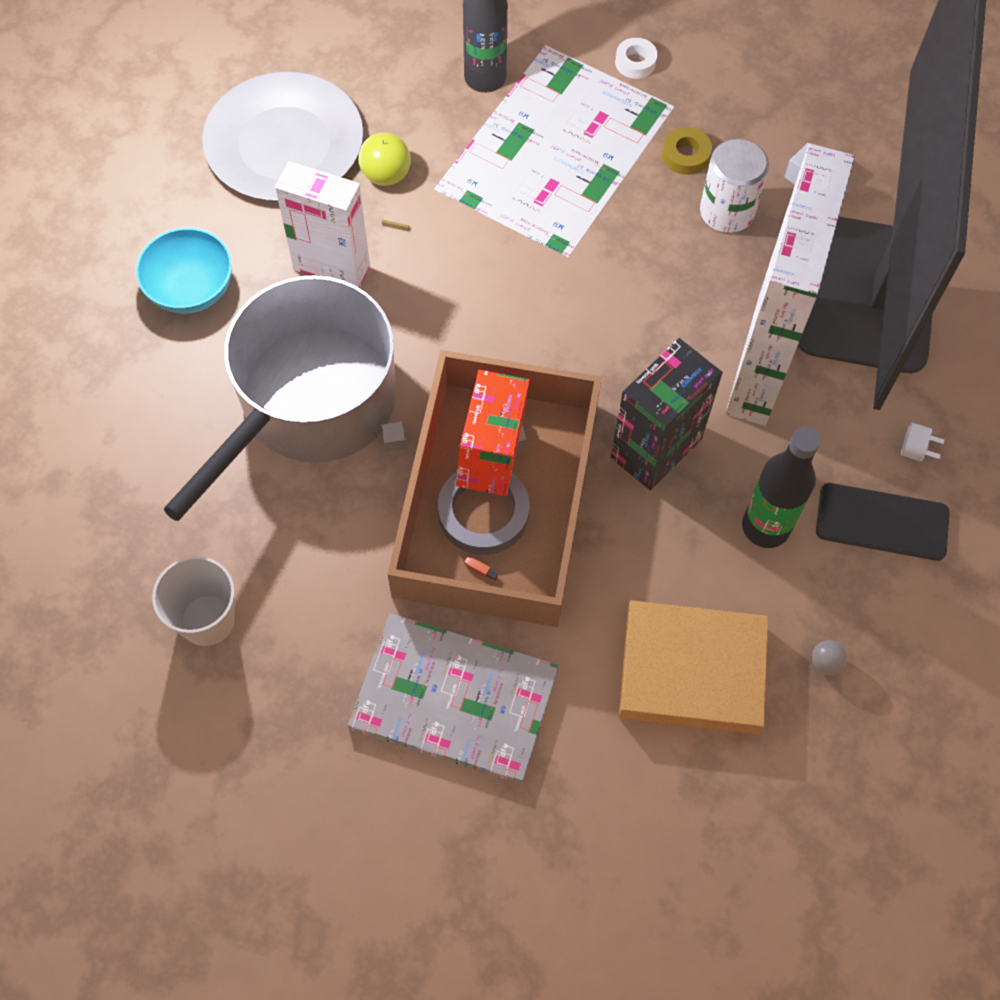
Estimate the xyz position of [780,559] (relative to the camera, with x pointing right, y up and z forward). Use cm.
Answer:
(33.7, -7.2, 167.7)

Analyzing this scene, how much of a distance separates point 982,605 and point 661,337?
51.6cm

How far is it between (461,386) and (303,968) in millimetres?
719

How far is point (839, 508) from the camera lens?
5.566ft

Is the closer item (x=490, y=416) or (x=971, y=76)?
(x=971, y=76)

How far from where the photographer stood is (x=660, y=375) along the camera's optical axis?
1.58 meters

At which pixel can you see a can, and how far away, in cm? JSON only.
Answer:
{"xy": [734, 185], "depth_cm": 177.6}

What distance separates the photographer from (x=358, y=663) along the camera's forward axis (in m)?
1.62

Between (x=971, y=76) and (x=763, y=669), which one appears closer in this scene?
(x=971, y=76)

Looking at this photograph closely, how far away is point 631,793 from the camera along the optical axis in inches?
61.35

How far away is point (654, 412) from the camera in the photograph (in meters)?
1.56

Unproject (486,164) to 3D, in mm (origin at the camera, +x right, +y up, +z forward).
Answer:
(-19, 461, 1915)

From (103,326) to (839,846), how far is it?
3.628 ft

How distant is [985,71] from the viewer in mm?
1991

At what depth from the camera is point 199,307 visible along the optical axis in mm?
1769

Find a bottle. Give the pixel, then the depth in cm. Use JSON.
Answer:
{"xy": [782, 491], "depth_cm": 155.0}

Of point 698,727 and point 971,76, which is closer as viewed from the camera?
point 971,76

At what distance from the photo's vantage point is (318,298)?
1.74 m

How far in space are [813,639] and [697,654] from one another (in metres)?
0.15
